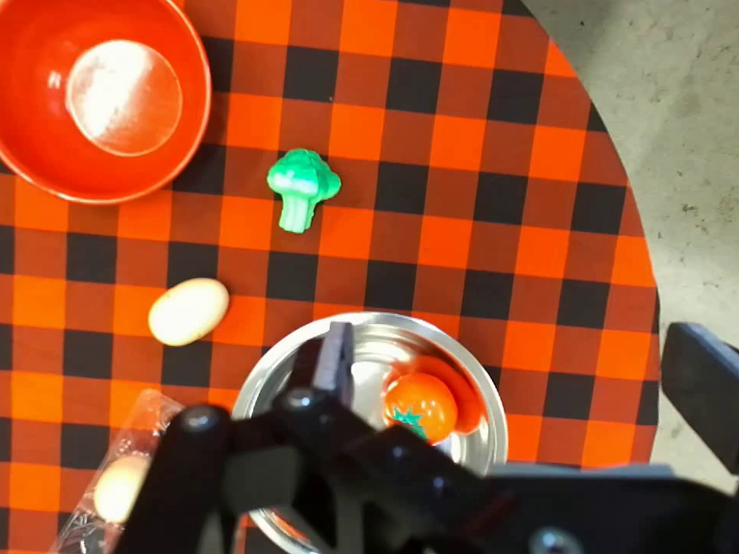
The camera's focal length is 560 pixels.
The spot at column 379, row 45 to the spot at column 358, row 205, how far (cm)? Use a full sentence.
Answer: Going straight from the spot at column 379, row 45 to the spot at column 358, row 205 covers 12.5 cm.
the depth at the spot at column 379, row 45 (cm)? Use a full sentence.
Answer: The distance between the lens and the spot at column 379, row 45 is 44.0 cm.
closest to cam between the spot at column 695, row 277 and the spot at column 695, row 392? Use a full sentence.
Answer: Between the spot at column 695, row 277 and the spot at column 695, row 392, the lens is nearest to the spot at column 695, row 392.
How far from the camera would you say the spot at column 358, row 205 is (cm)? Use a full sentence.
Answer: The distance between the lens and the spot at column 358, row 205 is 45.6 cm.
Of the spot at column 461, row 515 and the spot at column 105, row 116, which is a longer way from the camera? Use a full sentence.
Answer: Comparing the spot at column 461, row 515 with the spot at column 105, row 116, the object at greater depth is the spot at column 105, row 116.
